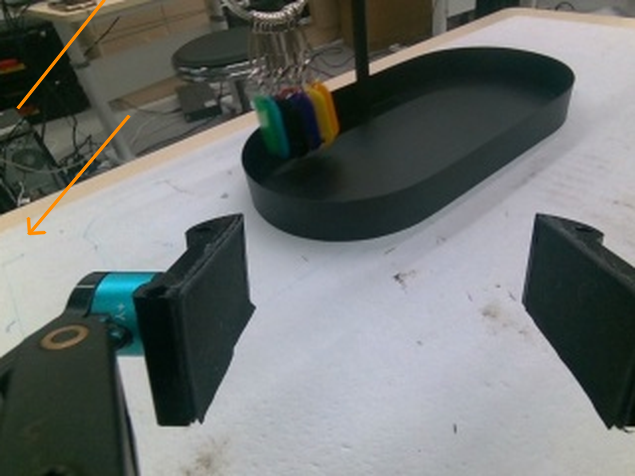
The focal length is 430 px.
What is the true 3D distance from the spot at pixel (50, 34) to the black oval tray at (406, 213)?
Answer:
257.4 cm
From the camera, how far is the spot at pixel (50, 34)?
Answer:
220.6 cm
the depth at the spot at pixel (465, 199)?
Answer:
27.7 cm
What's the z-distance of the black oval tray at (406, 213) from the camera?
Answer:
25.7 cm
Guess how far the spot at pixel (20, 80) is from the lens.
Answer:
223.7 cm
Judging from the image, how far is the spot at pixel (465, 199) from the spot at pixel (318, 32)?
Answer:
269.6 cm
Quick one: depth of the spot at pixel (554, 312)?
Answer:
9.2 cm
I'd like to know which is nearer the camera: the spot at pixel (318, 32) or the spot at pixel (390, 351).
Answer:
the spot at pixel (390, 351)
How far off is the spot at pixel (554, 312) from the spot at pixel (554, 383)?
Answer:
10.2 cm
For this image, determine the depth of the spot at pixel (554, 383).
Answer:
17.2 cm
